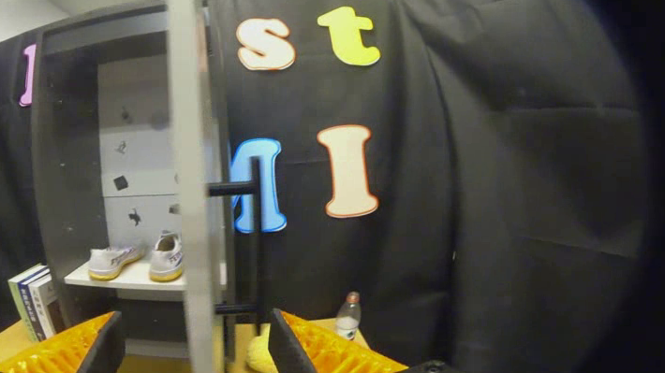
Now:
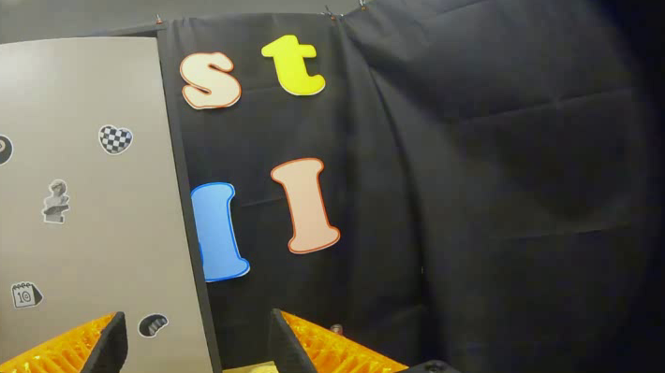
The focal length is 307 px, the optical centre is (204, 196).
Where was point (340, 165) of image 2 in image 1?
[386, 136]
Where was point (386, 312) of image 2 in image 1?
[410, 291]
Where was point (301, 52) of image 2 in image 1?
[357, 24]
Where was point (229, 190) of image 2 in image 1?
[275, 146]
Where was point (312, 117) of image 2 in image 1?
[364, 86]
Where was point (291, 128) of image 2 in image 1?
[343, 95]
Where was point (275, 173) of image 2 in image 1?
[322, 136]
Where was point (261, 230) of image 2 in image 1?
[302, 189]
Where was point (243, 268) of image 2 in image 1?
[280, 223]
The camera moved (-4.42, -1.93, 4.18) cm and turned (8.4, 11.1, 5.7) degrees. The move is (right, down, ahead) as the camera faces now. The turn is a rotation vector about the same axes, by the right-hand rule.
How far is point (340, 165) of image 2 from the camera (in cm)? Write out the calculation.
In image 1: (386, 136)
Lens distortion: too large to triangulate
Depth by eye ≈ 84.9 cm
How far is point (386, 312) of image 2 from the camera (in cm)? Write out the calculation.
In image 1: (410, 291)
Lens distortion: too large to triangulate
Depth by eye ≈ 78.8 cm
